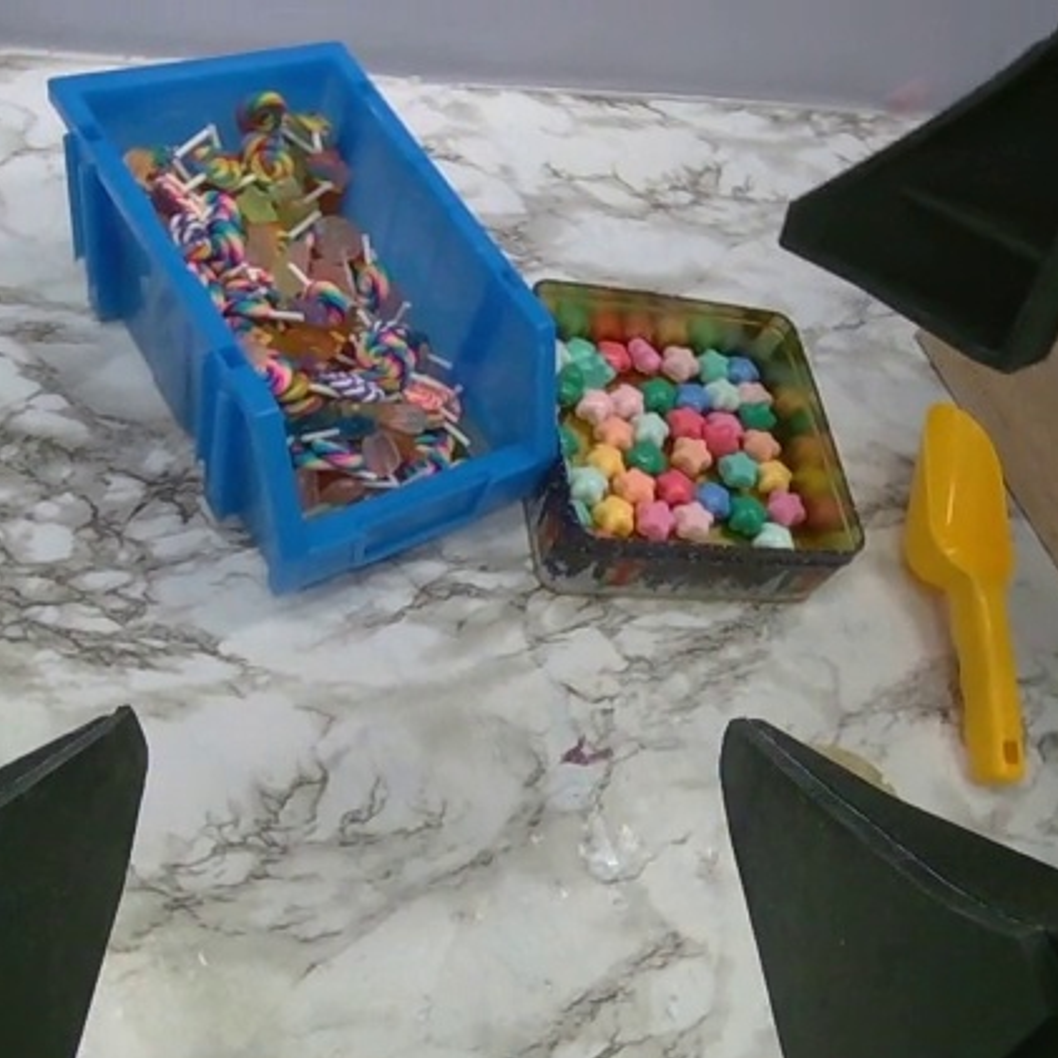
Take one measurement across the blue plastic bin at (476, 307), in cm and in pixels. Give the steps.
Physical span ~ 25.5 cm
Edges: (173, 64), (449, 528)
Span in pixels = sqrt((449 - 173)**2 + (528 - 64)**2) = 540 px
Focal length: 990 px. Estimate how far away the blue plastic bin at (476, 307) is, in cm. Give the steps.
Distance = focal length * physical span / span in pixels = 990 * 25.5 / 540 = 46.8 cm
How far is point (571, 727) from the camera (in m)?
0.485
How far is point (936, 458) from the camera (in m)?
0.582
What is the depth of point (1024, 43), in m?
0.846
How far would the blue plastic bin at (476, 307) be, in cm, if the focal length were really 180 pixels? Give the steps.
Distance = focal length * physical span / span in pixels = 180 * 25.5 / 540 = 8.5 cm
